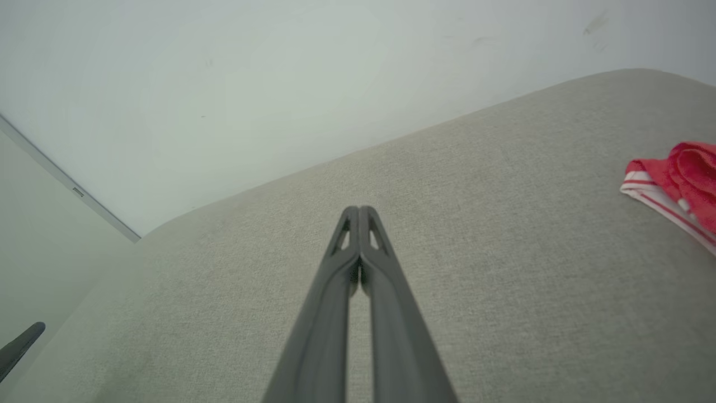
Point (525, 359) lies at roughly 16.9 cm from the camera.
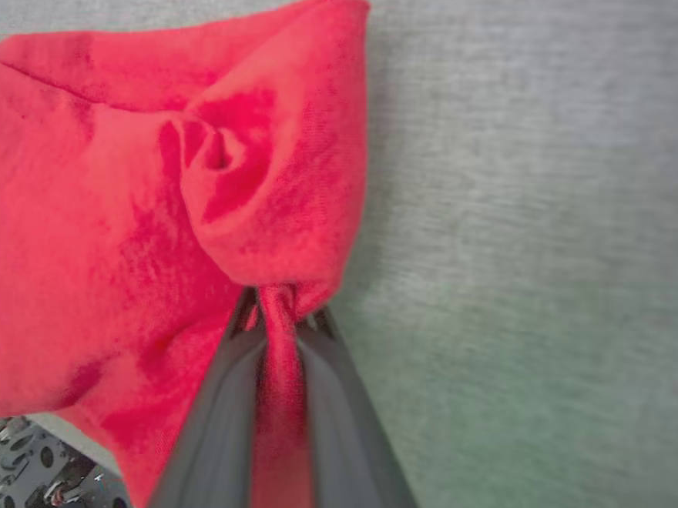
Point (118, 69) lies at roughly 12.1 cm from the camera.
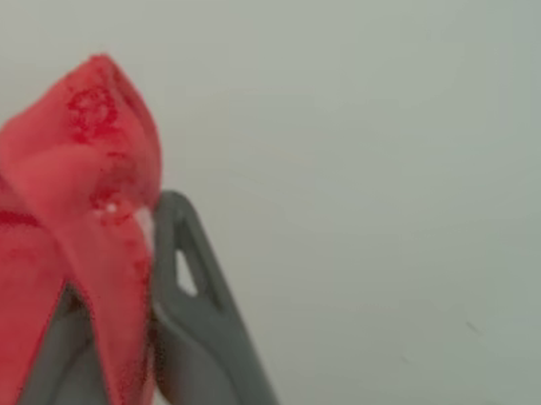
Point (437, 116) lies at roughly 26.0 cm from the camera.
